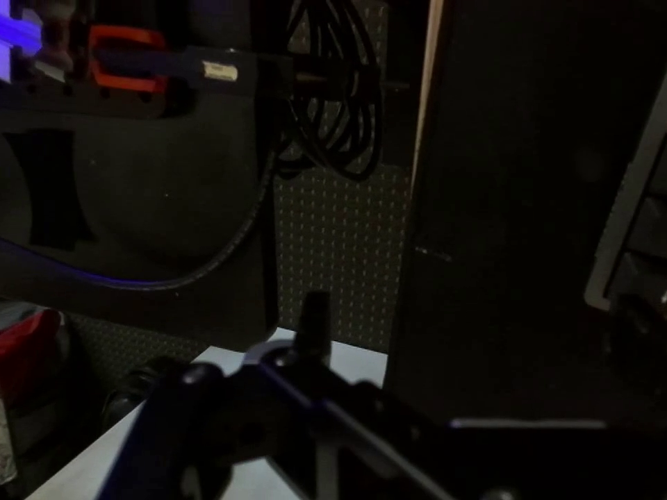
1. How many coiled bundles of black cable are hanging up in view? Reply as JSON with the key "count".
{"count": 1}
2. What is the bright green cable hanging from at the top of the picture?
The coiled cable at the top is black, not green.
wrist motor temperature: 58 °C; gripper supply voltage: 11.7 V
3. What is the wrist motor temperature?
58 °C
4. Looking at this photo, is the spot seen at (648, 278) or the surface at (399, 180) farther from where the picture was taken?
The surface at (399, 180) is more distant.
5. What's the camera depth reading for the surface at (152, 75) in cm? Round it.
Approximately 25 cm.
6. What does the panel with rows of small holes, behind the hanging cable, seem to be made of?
Perforated board, perhaps metal or hardboard
7. How far is the surface at (598, 255) from where the picture was taken in cm? Round it.
Somewhere near 17 cm.
8. Does the surface at (659, 134) or the surface at (216, 119) sit farther from the camera?
The surface at (216, 119) is deeper.
